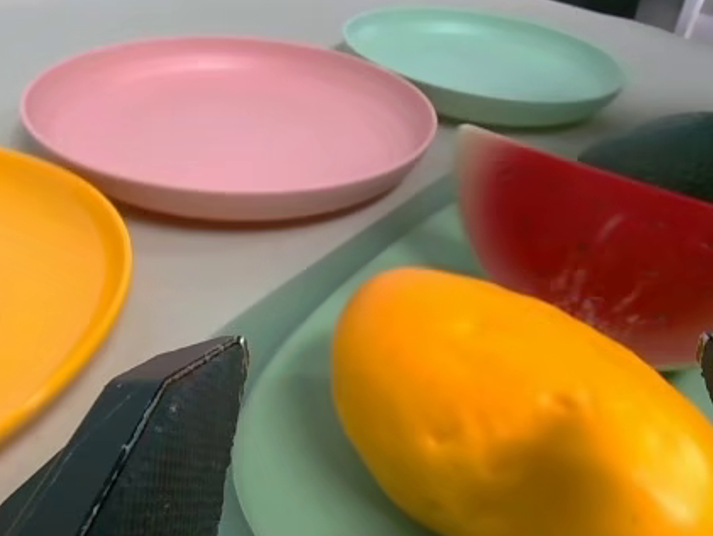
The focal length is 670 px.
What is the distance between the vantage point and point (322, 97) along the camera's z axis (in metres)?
0.393

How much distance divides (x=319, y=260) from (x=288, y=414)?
0.088 meters

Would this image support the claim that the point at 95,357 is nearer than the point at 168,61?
Yes

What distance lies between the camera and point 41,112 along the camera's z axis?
1.056 feet

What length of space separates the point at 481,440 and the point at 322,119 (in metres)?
0.275

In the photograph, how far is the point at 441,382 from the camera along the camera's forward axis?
0.432ft

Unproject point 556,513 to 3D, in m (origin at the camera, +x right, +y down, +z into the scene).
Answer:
(0.037, 0.045, 0.118)

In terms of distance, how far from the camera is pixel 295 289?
244 mm

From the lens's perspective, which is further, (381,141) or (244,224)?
(381,141)

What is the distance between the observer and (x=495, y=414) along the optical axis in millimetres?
124

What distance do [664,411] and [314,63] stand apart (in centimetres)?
32.8

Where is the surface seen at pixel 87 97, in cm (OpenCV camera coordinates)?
(-13.5, -8.6, 35.3)

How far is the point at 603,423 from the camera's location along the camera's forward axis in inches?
4.81

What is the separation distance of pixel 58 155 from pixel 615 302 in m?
0.219

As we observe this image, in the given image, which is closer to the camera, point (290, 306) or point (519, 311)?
point (519, 311)

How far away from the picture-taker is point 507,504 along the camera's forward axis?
0.401 ft

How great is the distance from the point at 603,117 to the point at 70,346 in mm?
354

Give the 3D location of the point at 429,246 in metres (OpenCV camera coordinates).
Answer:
(0.030, -0.009, 0.273)

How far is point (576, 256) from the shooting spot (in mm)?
216

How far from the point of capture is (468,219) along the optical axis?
0.806ft

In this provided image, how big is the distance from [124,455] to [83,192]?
208 millimetres

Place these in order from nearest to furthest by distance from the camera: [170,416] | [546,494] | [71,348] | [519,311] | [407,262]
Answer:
[170,416] → [546,494] → [519,311] → [71,348] → [407,262]

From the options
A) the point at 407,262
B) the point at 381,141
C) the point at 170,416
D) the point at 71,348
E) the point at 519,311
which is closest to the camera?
the point at 170,416
